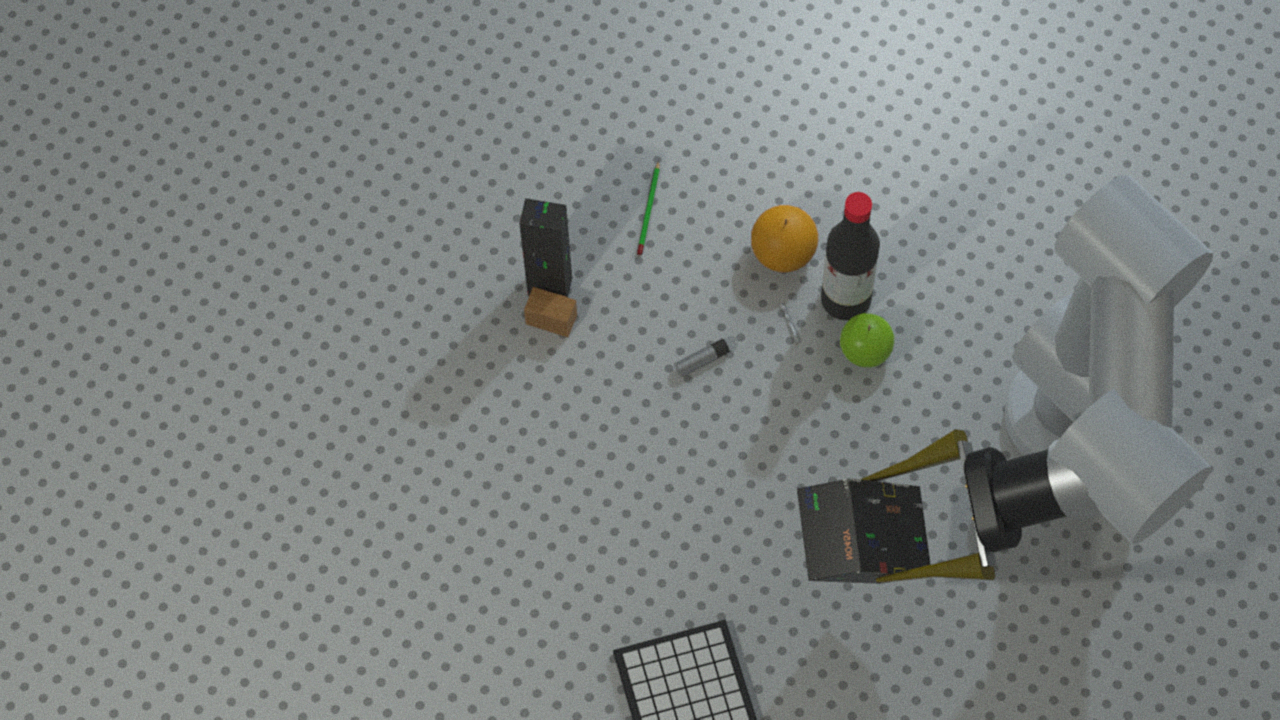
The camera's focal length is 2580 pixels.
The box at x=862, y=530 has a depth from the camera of 2.65 m.
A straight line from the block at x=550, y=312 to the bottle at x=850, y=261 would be 0.36 m long.
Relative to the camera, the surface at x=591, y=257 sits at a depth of 3.07 m.
